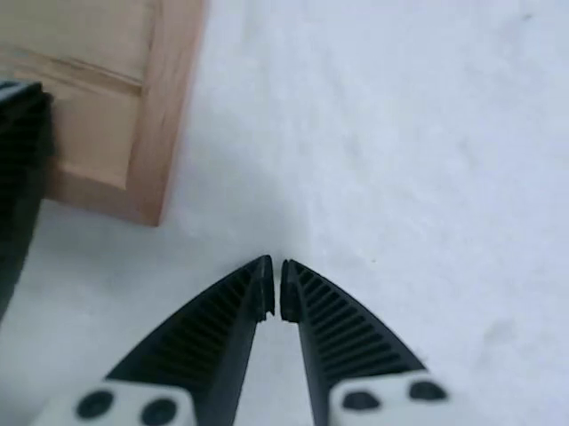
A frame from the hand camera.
Operator: What is the distance between the camera and point x=319, y=393 (mm)? Answer in JSON.
Robot: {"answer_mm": 80}
Operator: Give me the depth of point x=105, y=193. Give it in mm. Answer in JSON.
Robot: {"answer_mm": 112}
Operator: depth from camera for point x=37, y=18
Give it in mm. Answer in JSON.
Robot: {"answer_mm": 97}
Operator: As seen in the photo, which lies farther from the camera: point x=326, y=232 or point x=466, y=25? Answer in JSON.
Robot: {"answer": "point x=326, y=232"}
Operator: In the actual world, point x=466, y=25 is how far from point x=499, y=195 (mm)? Answer in JSON.
Robot: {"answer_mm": 48}
Operator: Tell me the distance between the camera and point x=499, y=195. Give it in mm. Answer in JSON.
Robot: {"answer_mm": 118}
Operator: Please give distance of point x=525, y=40 from point x=326, y=232. Give it in mm. Answer in JSON.
Robot: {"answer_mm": 73}
